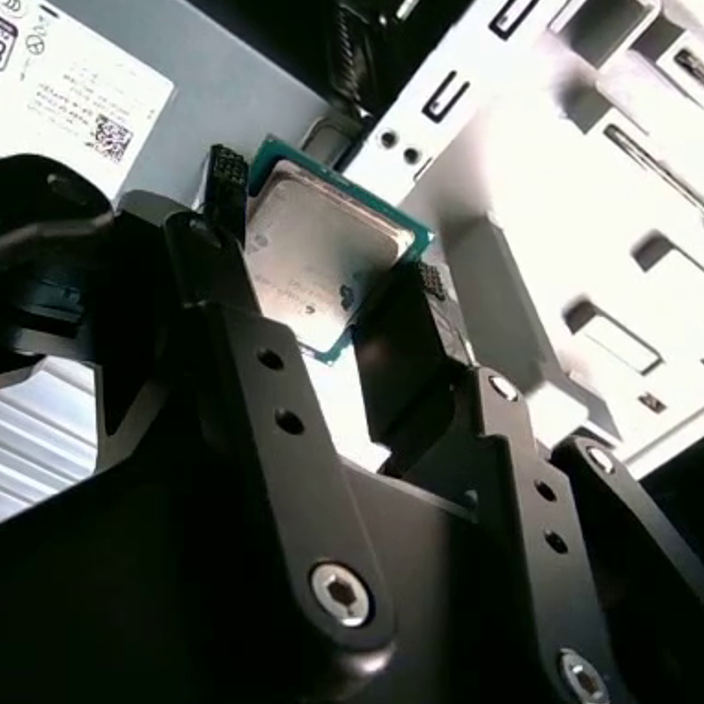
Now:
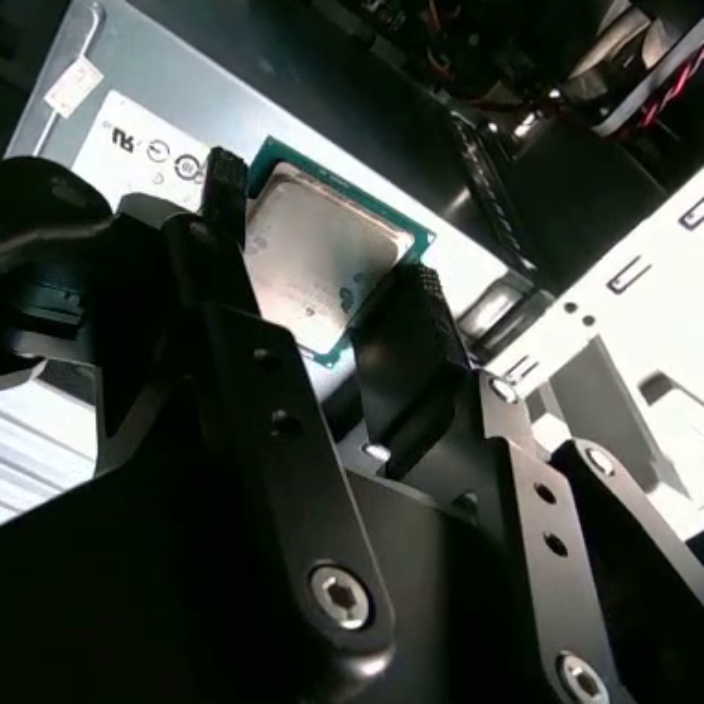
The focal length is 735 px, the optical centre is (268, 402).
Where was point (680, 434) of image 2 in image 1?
[609, 367]
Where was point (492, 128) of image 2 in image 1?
[382, 20]
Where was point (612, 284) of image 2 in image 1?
[422, 104]
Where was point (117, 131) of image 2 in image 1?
out of view
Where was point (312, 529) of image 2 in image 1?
on the gripper
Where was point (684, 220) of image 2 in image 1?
[489, 19]
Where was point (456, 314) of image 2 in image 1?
hidden
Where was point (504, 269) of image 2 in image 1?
[317, 103]
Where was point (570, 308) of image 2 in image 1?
[380, 136]
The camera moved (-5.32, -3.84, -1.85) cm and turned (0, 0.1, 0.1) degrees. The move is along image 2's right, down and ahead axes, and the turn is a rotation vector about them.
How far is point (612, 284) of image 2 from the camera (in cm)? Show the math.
In image 1: (422, 104)
Lens distortion: small
With the camera's turn undone = (422, 104) rotated by (0, -0.1, -0.1) degrees = (420, 104)
Shift in x = 420 - 612 = -192 px
Pixels from centre = 420 - 268 = 152 px
Depth = (focal length · move right - pixels from centre · move ahead) / shift = (735 · (-5.32) - 152 · (-1.85)) / (-192) = (-3910.2 - (-281.2)) / (-192) = -3629 / (-192) = 18.9 cm
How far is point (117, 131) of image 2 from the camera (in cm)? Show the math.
In image 1: out of view, so can't triangulate
Estimated depth ≈ 18.2 cm
